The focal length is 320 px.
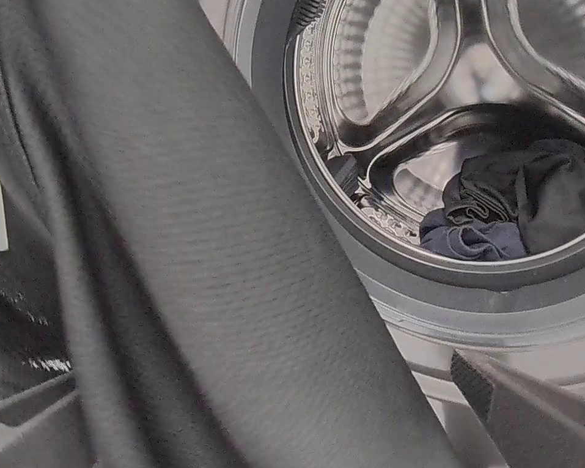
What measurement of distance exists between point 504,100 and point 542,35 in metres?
0.096

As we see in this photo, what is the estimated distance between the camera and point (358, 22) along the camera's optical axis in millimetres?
413

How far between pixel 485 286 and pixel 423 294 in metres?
0.051

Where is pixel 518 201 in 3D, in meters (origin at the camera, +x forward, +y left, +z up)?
(0.268, -0.221, 0.026)

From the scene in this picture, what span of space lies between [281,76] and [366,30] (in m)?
0.274

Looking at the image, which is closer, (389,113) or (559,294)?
(559,294)

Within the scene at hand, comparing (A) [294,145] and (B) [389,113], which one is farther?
(B) [389,113]

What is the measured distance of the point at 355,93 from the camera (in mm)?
472

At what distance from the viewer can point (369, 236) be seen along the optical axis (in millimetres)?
284

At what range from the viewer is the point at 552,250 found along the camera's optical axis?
205mm

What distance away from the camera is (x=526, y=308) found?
0.599ft

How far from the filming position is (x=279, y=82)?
24.7 centimetres

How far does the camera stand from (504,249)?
0.251 metres

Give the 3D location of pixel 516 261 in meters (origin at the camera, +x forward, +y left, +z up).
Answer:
(0.226, -0.181, -0.027)

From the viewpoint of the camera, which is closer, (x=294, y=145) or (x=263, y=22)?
(x=263, y=22)

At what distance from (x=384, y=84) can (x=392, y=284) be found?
328 millimetres

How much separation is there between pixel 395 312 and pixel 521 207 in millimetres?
163

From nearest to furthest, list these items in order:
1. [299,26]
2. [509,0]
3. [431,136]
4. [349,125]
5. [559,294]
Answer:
[559,294] < [299,26] < [509,0] < [431,136] < [349,125]

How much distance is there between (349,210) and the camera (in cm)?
29.9

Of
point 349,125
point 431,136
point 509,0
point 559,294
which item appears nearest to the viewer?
point 559,294

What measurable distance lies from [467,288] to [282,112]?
0.697 ft

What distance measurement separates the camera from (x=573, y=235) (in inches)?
8.13

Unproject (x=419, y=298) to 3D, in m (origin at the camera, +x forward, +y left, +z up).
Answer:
(0.232, -0.096, -0.051)
